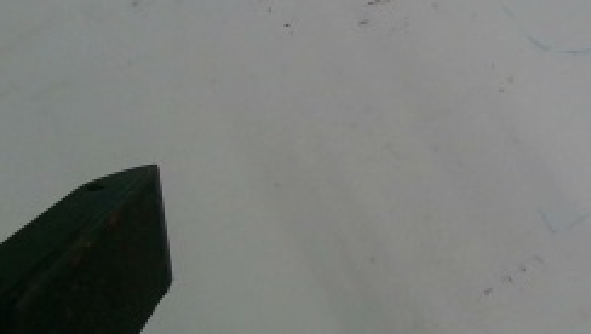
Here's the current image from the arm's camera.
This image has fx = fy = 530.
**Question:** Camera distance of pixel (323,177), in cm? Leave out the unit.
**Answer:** 26.4

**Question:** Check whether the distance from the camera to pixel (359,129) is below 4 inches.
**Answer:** No

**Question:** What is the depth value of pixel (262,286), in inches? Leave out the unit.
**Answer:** 9.9

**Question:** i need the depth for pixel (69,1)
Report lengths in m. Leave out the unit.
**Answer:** 0.301

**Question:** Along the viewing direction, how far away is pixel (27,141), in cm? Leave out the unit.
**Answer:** 28.1

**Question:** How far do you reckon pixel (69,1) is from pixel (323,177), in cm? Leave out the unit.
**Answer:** 17.0

